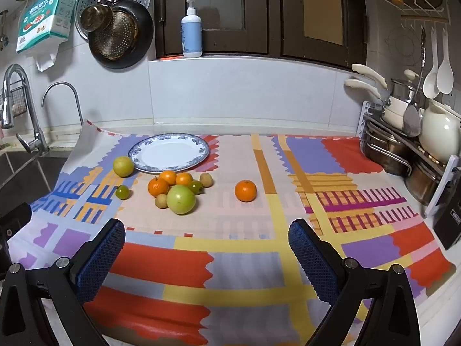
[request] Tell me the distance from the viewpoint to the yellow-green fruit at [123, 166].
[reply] 41.8 centimetres
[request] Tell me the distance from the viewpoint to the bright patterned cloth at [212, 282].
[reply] 22.3 centimetres
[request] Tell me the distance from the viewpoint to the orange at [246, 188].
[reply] 35.1 centimetres
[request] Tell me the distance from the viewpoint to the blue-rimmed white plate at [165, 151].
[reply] 53.9 centimetres
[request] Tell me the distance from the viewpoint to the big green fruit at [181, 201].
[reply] 31.9 centimetres
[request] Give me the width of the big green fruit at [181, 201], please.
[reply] 5.0 centimetres
